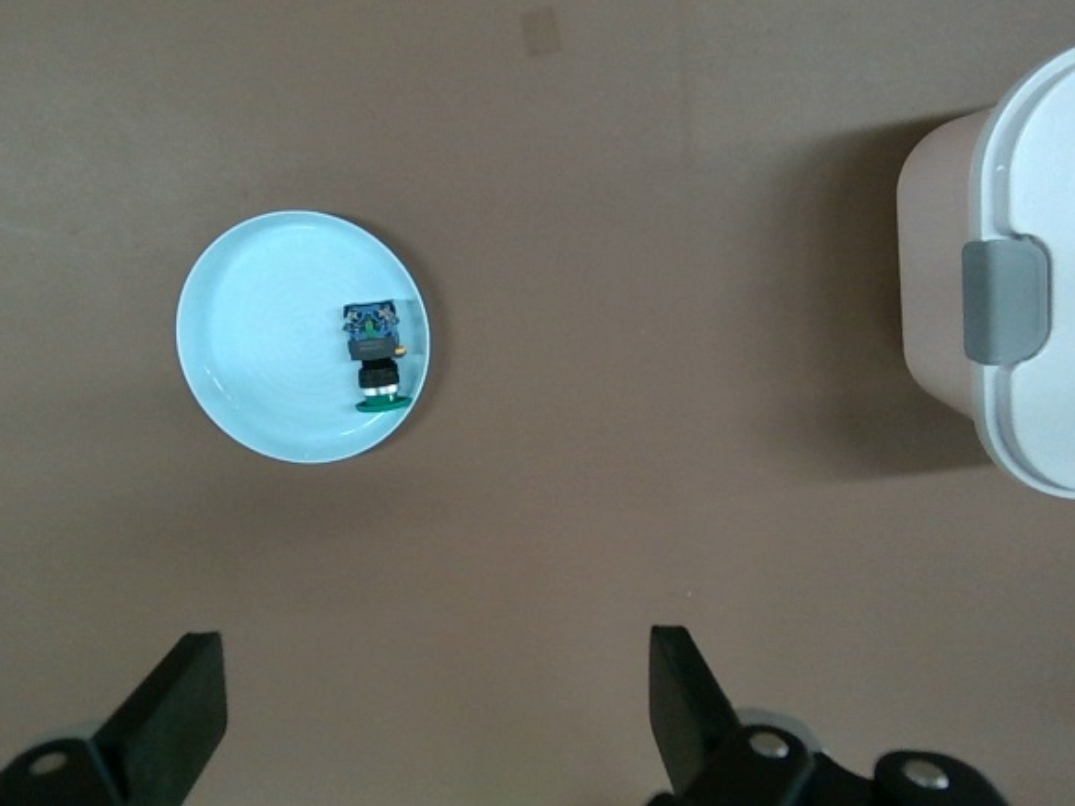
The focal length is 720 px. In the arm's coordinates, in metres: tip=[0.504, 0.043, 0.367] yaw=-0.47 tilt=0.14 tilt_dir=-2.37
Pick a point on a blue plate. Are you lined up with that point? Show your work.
Blue plate: pixel (260, 340)
Going straight down, the gripper lands at: (495, 338)
Gap right in the picture ≈ -0.175 m
Gap up in the picture ≈ 0.003 m
Picture right, in the arm's axes = (cos(yaw), sin(yaw)) = (cos(-0.47), sin(-0.47)) = (0.892, -0.453)
Picture up, in the arm's axes = (-sin(yaw), cos(yaw)) = (0.453, 0.892)
Move = gap right × picture right + gap up × picture up = -0.175 × (0.892, -0.453) + 0.003 × (0.453, 0.892) = (-0.155, 0.082) m
New position = tip + move = (0.504, 0.043) + (-0.155, 0.082) = (0.349, 0.125) m
Distance to move = √((-0.155)² + 0.082²) = 0.175 m
Lined up (within 0.02 m)? 0.175 ≥ 0.02, so no
